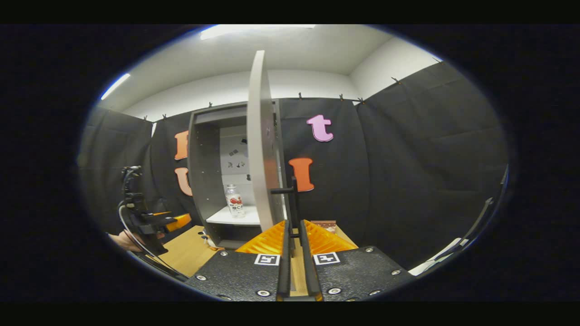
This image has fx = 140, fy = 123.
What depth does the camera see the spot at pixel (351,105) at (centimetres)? 116.6
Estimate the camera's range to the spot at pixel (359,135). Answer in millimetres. 1175
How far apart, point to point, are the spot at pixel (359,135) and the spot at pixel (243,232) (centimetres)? 137.1
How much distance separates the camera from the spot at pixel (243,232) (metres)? 0.771
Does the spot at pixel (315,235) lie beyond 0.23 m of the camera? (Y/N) N
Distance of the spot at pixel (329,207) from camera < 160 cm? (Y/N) Y
